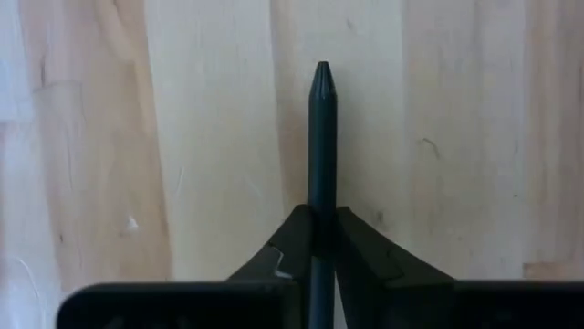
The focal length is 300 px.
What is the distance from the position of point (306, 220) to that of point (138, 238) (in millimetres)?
61

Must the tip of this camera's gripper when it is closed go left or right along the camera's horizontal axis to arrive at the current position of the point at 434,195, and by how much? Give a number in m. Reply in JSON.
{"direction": "right", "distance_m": 0.037}

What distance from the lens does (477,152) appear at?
9.7cm

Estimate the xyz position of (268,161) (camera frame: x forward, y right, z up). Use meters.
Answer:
(0.098, -0.009, 0.002)

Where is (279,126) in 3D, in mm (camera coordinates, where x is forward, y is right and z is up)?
(97, -5, 13)

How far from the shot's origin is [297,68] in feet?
0.309

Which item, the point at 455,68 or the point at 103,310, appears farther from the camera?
the point at 455,68

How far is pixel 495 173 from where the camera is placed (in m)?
0.098

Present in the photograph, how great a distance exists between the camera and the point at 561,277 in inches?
4.02

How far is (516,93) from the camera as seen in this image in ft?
0.309

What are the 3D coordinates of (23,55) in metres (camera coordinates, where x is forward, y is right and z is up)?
(0.095, -0.088, 0.036)

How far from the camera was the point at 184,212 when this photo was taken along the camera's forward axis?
101 millimetres

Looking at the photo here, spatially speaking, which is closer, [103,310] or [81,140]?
[103,310]

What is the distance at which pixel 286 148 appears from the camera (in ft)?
0.321

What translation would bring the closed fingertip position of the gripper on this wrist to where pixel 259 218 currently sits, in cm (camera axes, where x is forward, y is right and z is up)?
(-0.8, -2.2, 0.1)

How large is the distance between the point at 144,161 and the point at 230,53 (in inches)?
1.81

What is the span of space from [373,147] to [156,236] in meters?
0.081

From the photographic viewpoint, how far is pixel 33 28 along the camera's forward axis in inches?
3.70

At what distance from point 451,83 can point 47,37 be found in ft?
0.428

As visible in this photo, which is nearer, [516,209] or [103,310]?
[103,310]

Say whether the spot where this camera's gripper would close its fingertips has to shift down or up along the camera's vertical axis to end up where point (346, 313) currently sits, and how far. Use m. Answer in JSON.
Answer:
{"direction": "down", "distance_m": 0.024}

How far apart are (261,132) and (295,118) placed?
0.039ft

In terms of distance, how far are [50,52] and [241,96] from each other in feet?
0.209

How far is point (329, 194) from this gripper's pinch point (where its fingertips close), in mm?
20

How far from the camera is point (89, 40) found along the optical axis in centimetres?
9.4
